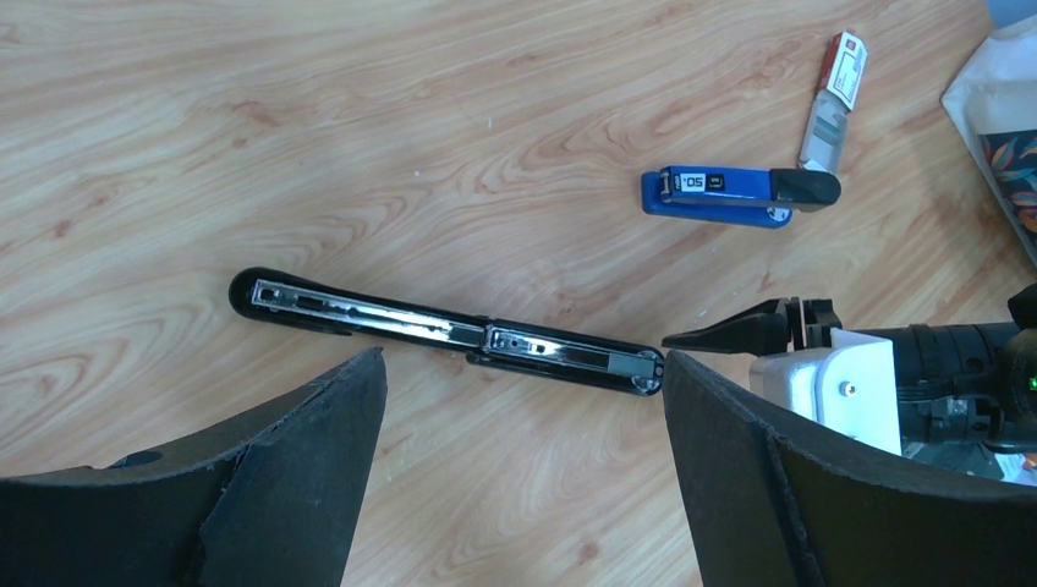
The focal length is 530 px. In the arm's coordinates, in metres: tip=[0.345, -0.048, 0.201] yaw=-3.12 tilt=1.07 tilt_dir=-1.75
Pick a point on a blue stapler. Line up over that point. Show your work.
Blue stapler: at (718, 195)
Going straight down, the gripper lands at: (415, 367)
Error right in the picture ≈ 0.207 m
Error up in the picture ≈ 0.128 m
Picture right, in the arm's axes = (cos(yaw), sin(yaw)) = (cos(-3.12), sin(-3.12)) = (-1.000, -0.022)
Picture up, in the arm's axes = (-sin(yaw), cos(yaw)) = (0.022, -1.000)
Move = error right × picture right + error up × picture up = 0.207 × (-1.000, -0.022) + 0.128 × (0.022, -1.000) = (-0.204, -0.133) m
New position = tip + move = (0.345, -0.048) + (-0.204, -0.133) = (0.141, -0.181) m
Distance to move = √((-0.204)² + (-0.133)²) = 0.244 m
Lined up to begin with (within 0.02 m)? 0.244 ≥ 0.02, so no
